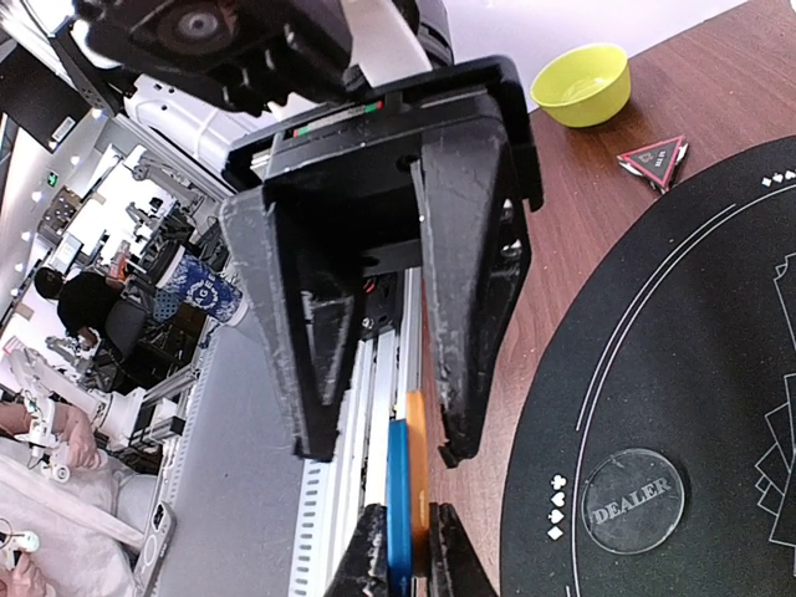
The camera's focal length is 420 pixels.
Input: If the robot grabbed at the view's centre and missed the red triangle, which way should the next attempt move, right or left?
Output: right
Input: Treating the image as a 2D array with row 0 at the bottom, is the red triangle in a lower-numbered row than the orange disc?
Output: no
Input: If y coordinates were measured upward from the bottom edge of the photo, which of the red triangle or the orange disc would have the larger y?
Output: the red triangle
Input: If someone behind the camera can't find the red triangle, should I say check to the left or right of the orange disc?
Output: right
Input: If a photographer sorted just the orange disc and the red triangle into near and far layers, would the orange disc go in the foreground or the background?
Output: the foreground
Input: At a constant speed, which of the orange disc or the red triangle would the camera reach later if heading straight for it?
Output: the red triangle
